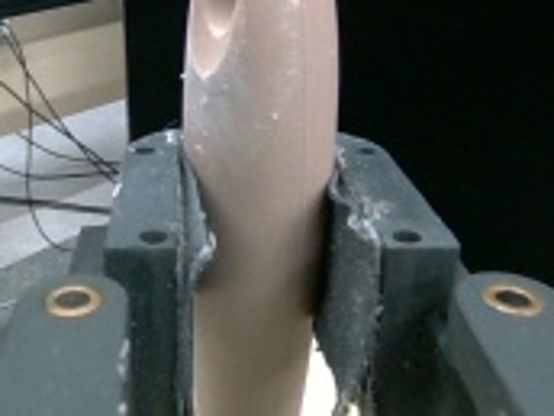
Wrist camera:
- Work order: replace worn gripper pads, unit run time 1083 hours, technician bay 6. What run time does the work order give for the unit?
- The work order gives a run time of 1083 hours.
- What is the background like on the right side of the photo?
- Plain and black
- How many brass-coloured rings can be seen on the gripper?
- There are two brass-coloured rings.
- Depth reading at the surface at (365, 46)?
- 133.1 centimeters
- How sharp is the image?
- Soft and somewhat blurry
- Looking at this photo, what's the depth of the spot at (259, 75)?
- 8.9 centimeters
